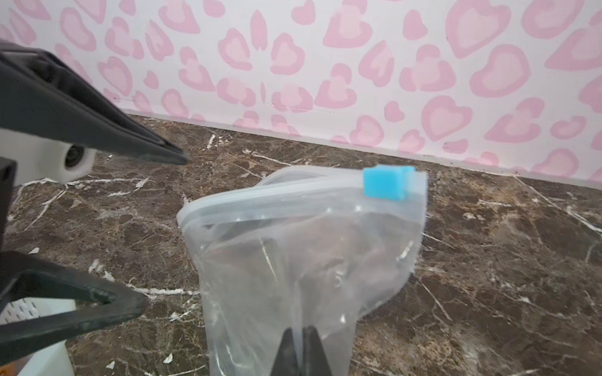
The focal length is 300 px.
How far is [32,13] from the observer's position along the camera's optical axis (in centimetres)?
53.4

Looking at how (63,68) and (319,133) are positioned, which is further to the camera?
(319,133)

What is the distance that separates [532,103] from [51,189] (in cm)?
71.3

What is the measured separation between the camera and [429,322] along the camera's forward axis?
31.1cm

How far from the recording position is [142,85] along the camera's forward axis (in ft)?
1.89

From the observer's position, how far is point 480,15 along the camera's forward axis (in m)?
0.38

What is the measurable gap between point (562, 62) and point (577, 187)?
180 mm

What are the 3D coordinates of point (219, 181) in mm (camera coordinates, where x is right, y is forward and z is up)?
(-124, 451, 10)

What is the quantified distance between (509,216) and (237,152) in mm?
410

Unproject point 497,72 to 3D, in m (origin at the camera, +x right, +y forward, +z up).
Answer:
(0.275, 0.413, 0.152)

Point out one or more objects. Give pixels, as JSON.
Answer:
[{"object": "zipper", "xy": [266, 199]}]

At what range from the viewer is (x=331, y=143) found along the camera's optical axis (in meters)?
0.51

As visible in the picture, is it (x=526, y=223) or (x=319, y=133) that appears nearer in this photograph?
(x=526, y=223)

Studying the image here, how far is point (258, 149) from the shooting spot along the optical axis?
502 millimetres

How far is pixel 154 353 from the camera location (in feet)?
0.95

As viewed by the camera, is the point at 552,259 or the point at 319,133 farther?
the point at 319,133

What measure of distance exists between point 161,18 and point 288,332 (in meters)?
0.55

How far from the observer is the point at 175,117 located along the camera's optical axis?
0.57 metres
